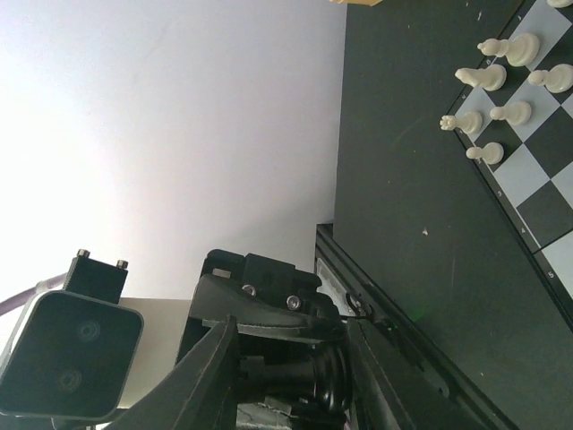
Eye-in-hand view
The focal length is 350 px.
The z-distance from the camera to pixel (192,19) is 54.2 centimeters.
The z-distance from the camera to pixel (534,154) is 22.6 centimeters.
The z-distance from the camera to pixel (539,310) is 24.6 centimeters.
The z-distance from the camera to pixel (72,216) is 59.7 centimeters.
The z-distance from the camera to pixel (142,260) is 65.1 centimeters.
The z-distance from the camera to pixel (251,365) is 10.1 centimeters.
